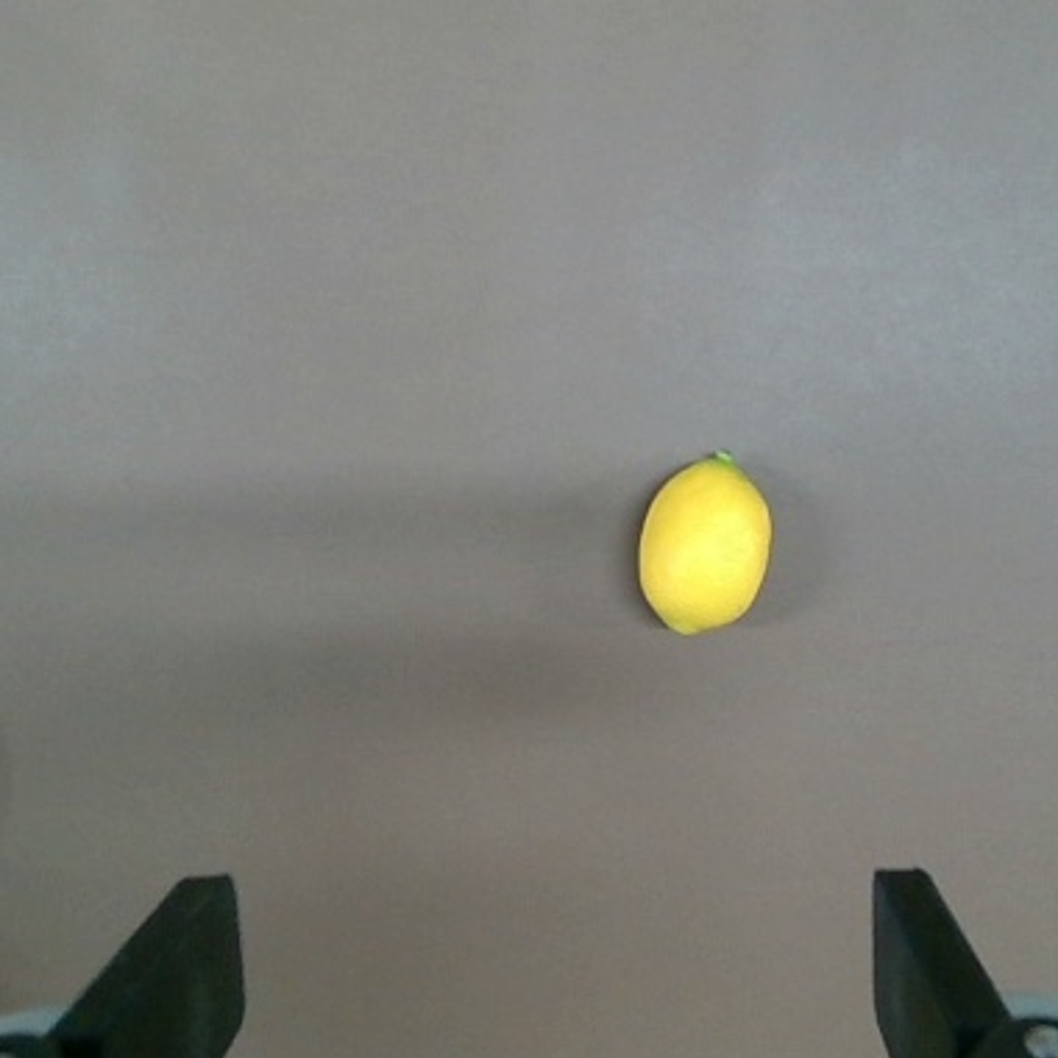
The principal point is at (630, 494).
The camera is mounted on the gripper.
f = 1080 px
Operator: Estimate the camera-relative 3D coordinates of the lemon. Units: centimetres. Axes: x right, y down, z forward.
Robot: 3.7, 1.7, 51.7
